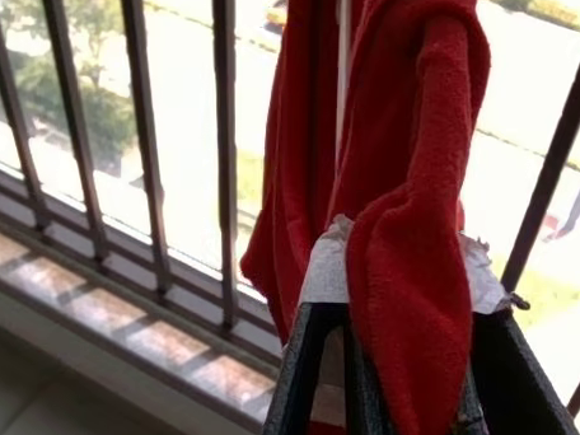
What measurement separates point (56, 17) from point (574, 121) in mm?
664

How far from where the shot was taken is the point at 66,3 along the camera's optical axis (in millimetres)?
1078

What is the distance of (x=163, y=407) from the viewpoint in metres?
1.38

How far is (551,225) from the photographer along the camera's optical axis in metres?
0.87

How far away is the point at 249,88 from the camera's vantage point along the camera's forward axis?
37.80 inches

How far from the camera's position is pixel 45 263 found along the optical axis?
1.41m

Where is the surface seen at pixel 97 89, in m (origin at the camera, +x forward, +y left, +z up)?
(1.161, 0.265, 0.175)

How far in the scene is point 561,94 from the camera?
0.77 metres

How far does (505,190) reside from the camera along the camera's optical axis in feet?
2.86

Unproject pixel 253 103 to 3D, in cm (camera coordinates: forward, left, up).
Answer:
(97.0, 4.2, 13.1)

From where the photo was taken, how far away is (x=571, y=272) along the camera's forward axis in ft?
2.94

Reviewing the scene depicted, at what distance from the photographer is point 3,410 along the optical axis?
1526mm

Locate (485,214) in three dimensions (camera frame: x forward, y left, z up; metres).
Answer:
(0.906, -0.215, 0.004)
